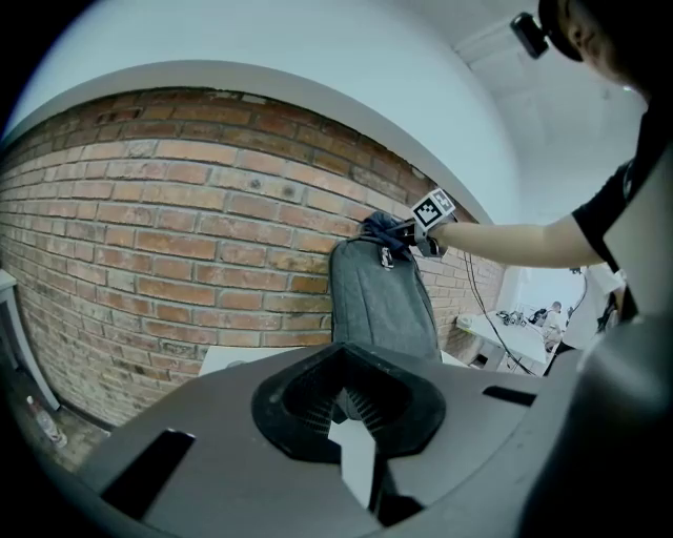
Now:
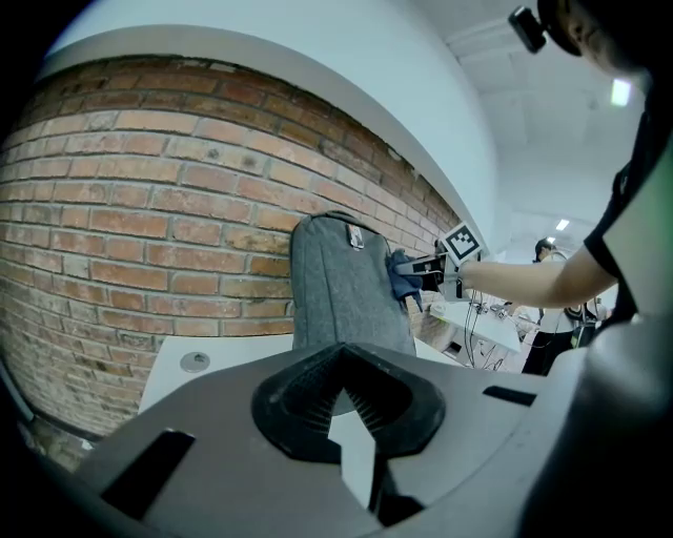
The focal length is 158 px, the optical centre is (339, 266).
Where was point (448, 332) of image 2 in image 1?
[475, 345]
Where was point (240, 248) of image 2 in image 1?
[282, 269]
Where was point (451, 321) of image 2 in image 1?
[477, 333]
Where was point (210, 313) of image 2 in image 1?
[253, 326]
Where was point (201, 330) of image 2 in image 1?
[243, 341]
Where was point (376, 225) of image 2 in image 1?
hidden
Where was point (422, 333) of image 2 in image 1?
[448, 346]
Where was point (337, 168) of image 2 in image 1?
[366, 192]
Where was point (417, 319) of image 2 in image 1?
[444, 332]
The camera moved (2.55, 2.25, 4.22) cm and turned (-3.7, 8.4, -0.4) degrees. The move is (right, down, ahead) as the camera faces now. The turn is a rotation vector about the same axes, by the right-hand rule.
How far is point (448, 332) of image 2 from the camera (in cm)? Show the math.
Match in image 1: (475, 345)
Lens distortion: too large to triangulate
Estimated depth ≈ 150.8 cm
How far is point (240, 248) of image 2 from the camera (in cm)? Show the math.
Match in image 1: (282, 269)
Lens distortion: too large to triangulate
Estimated depth ≈ 33.1 cm
